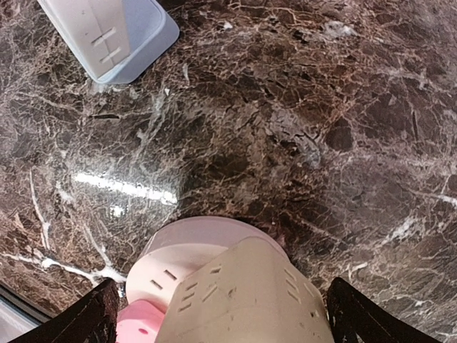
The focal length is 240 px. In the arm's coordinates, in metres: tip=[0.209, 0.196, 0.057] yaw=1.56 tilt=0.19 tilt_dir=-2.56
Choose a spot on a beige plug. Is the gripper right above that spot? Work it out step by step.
Beige plug: at (250, 293)
Where the gripper would land: (231, 238)
Gap right in the image ≈ 0.011 m
Gap up in the image ≈ 0.020 m, after correcting for the viewing angle (in raw pixels, the point is below the landing spot)
Image right, in the arm's axes = (cos(yaw), sin(yaw)) = (cos(1.56), sin(1.56)) = (0.011, 1.000)
Image up, in the arm's axes = (-sin(yaw), cos(yaw)) = (-1.000, 0.011)
Move = gap right · image right + gap up · image up = 0.011 · (0.011, 1.000) + 0.020 · (-1.000, 0.011) = (-0.020, 0.011) m
Goal = tip + move = (0.209, 0.196) + (-0.020, 0.011) = (0.189, 0.207) m
Distance to move = √((-0.020)² + 0.011²) = 0.023 m
Lined up (within 0.02 m)? 0.023 ≥ 0.02, so no
